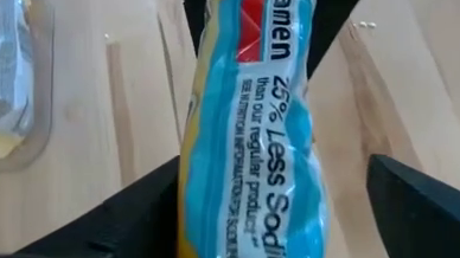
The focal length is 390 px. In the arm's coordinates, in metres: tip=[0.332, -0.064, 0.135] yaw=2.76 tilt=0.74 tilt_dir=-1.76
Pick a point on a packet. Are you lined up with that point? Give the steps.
Packet: pixel (250, 188)
Where the gripper would land if lowered vertically: (290, 178)
Gap right in the picture: about -0.004 m
Gap up in the picture: about -0.009 m
Picture right, in the arm's axes = (cos(yaw), sin(yaw)) = (cos(2.76), sin(2.76)) = (-0.928, 0.372)
Picture up, in the arm's axes = (-sin(yaw), cos(yaw)) = (-0.372, -0.928)
Move = gap right * picture right + gap up * picture up = -0.004 * (-0.928, 0.372) + (-0.009) * (-0.372, -0.928) = (0.007, 0.007) m
New position = tip + move = (0.332, -0.064) + (0.007, 0.007) = (0.339, -0.057) m
Distance to move = sqrt(0.007^2 + 0.007^2) = 0.010 m
Lined up (within 0.02 m)? 0.010 < 0.02, so yes
